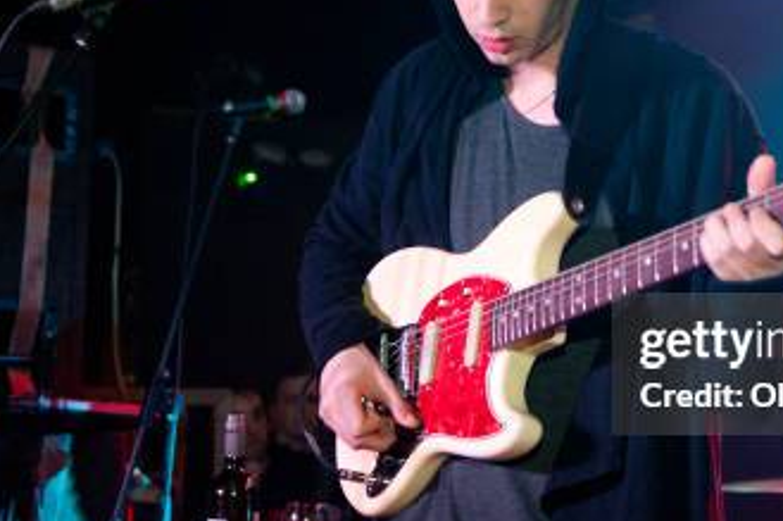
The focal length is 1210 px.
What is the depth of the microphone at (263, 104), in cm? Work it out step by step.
Edge pixels: (221, 104), (307, 102)
True size parallel to the image plane: about 24.3 cm
Size in the image = sqrt((307 - 221)^2 + (104 - 102)^2) = 86 px
Depth = focal length * true size / size in the image = 1210 * 24.3 / 86 = 341.9 cm
